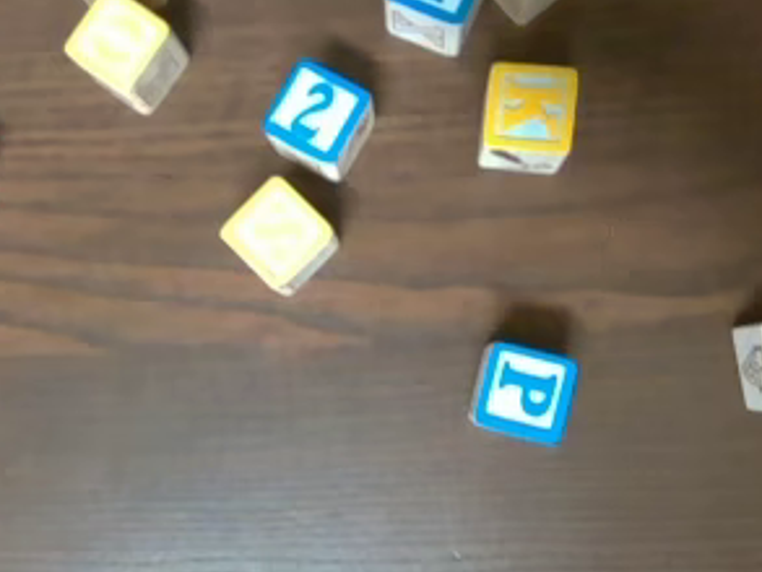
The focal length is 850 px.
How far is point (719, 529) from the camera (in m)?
0.31
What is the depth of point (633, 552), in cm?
31.5
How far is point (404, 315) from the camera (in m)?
0.33
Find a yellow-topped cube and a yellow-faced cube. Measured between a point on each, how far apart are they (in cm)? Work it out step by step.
Yellow-topped cube: at (531, 92), depth ≈ 29.3 cm
Yellow-faced cube: at (276, 232), depth ≈ 30.1 cm
Difference across the image ≈ 10.1 cm
Depth difference = 30.1 - 29.3 = 0.8 cm
Distance = sqrt(difference across the image^2 + depth difference^2) = sqrt(10.1^2 + 0.8^2) = 10.1 cm
